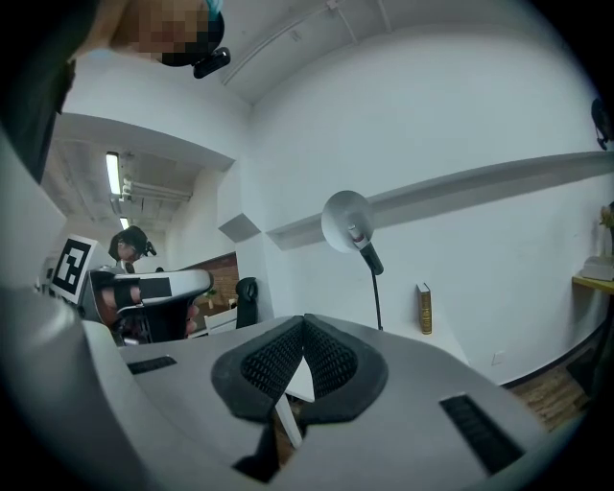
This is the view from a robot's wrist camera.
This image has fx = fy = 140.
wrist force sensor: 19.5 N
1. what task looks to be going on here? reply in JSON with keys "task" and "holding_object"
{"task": "using hand-held grippers around a table, exact goal unclear", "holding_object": false}
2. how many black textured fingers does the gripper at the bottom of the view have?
It has two.
3. Say which is more distant from the camera: the point at x=242, y=256 or the point at x=323, y=159.
point at x=242, y=256
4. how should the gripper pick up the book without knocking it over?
Close gently across its thickness and lift straight up, since it's standing on end and could tip.
5. Along the viewing direction, how far away is the small book at x=424, y=307 (mm)? Leave out the unit.
553
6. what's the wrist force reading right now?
19.5 N
